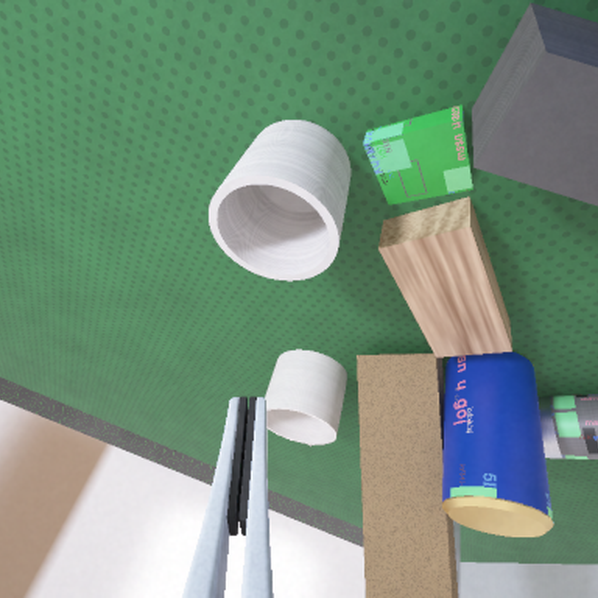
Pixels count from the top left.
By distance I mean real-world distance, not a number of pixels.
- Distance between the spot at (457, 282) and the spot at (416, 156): 3.2 inches
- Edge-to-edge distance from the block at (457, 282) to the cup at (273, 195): 1.1 inches
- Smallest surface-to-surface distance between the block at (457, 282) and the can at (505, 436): 0.9 inches
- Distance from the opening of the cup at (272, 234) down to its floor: 2.1 inches
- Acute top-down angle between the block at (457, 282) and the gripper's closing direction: 58°
